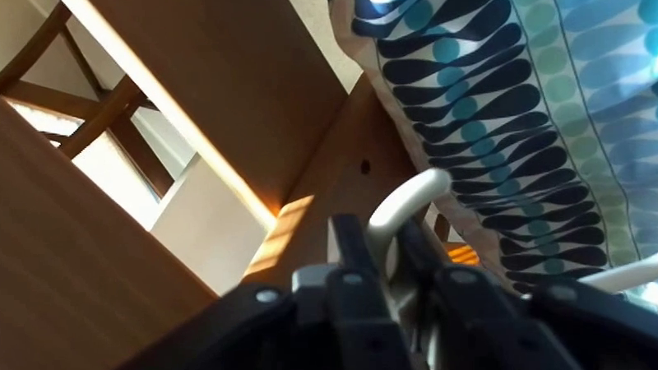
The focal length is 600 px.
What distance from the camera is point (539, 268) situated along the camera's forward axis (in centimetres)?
57.6

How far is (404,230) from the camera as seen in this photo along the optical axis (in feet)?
0.520

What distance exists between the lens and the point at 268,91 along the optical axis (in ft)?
1.440

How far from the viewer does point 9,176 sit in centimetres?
29.4

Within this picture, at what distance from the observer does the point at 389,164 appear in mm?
503

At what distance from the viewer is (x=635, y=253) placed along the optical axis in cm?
51.4

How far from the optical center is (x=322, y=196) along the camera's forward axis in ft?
1.470

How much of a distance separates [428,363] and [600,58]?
30.4 centimetres

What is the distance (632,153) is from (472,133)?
110 millimetres

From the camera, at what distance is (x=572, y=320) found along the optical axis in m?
0.119

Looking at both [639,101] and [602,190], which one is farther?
[602,190]

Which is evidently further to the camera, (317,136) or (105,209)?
(317,136)

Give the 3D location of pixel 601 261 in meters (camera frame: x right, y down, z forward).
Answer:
(0.227, 0.064, 0.534)

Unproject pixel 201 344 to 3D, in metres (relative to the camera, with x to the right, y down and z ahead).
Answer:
(-0.022, 0.028, 0.103)

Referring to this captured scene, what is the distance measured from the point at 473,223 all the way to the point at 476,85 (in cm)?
19.1

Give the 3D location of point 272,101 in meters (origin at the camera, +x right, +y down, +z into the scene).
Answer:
(-0.042, -0.062, 0.444)

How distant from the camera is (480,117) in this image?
1.388ft

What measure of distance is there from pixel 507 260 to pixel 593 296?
0.481 metres

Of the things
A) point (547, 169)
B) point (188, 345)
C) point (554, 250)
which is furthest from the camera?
point (554, 250)

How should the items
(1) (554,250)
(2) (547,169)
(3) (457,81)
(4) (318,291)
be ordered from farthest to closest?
(1) (554,250) > (2) (547,169) > (3) (457,81) > (4) (318,291)

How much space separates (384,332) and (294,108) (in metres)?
0.370

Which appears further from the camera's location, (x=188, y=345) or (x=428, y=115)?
(x=428, y=115)

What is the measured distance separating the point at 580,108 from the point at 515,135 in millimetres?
44
